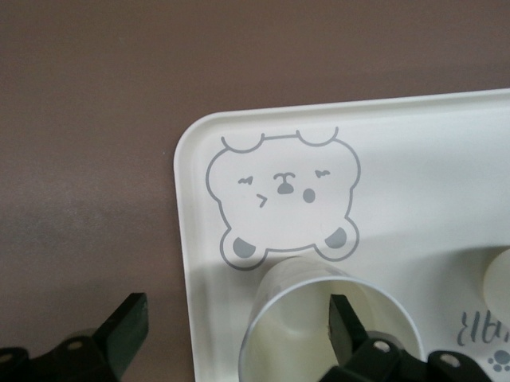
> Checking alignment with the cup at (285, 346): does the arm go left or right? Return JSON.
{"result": "right"}
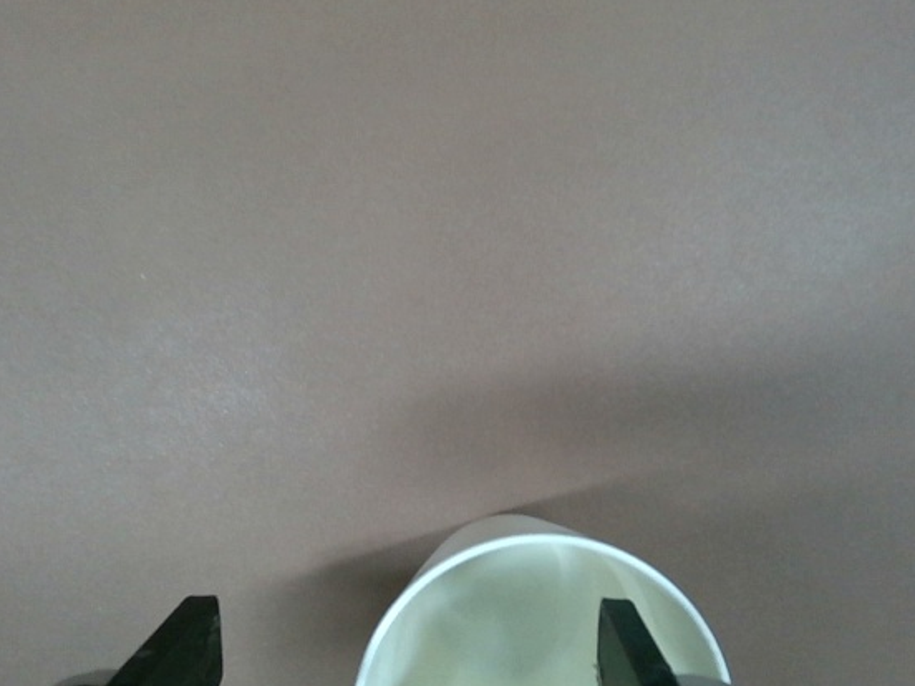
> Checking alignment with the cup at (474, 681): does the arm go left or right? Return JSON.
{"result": "right"}
